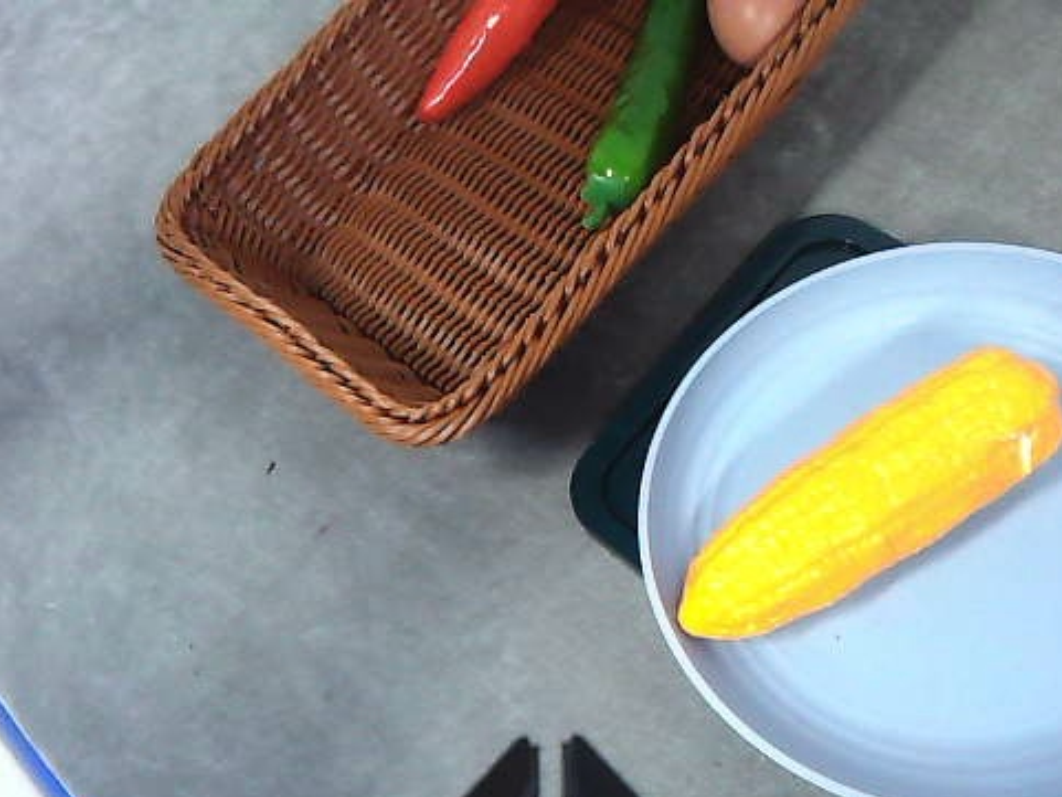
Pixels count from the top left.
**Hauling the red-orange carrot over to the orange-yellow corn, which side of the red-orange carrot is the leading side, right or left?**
Right.

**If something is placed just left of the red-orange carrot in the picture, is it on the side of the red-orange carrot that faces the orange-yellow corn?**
No.

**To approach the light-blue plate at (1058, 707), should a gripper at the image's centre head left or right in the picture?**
Right.

